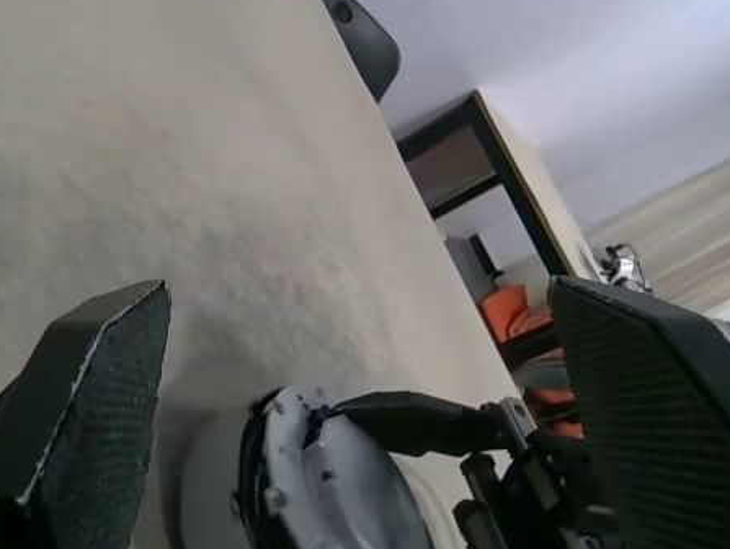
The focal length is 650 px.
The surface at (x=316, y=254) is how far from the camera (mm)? 346 mm
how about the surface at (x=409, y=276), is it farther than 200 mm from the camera yes
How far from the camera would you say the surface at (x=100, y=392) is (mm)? 73 mm
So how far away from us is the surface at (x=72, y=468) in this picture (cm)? 6.4 cm
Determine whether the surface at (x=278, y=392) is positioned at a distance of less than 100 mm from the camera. no
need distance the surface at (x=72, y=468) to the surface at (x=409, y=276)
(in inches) 16.3 in
